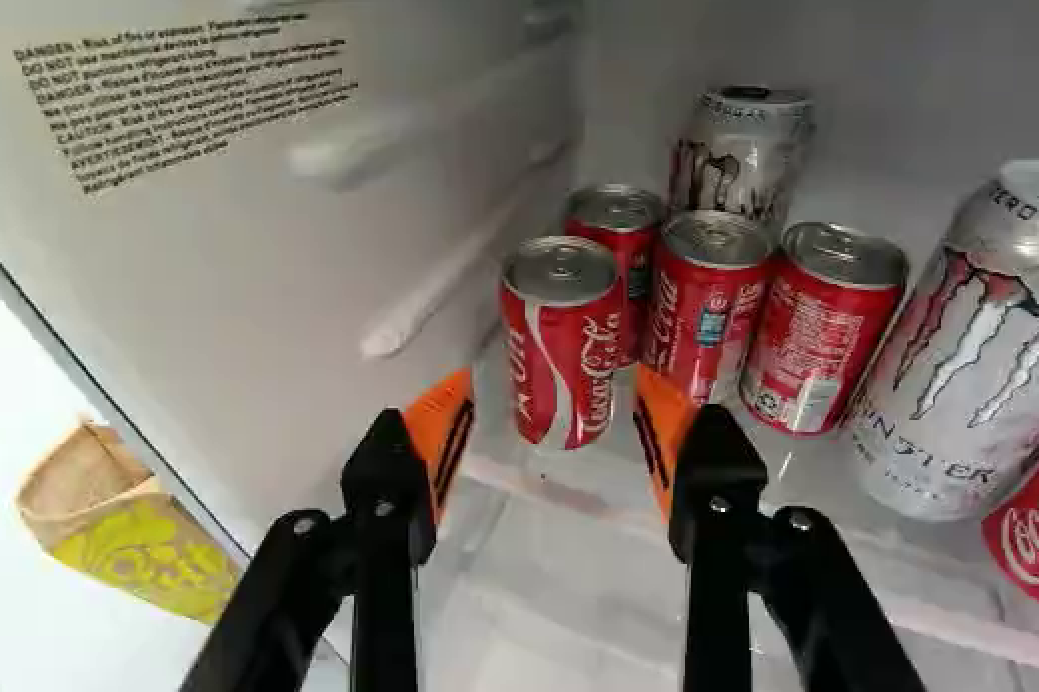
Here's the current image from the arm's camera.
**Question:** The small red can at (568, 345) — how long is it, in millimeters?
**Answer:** Somewhere around 111 mm.

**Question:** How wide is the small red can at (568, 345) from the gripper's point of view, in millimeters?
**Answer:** Around 50 mm, I'd say.

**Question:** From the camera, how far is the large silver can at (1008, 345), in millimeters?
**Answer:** Its depth is about 161 mm.

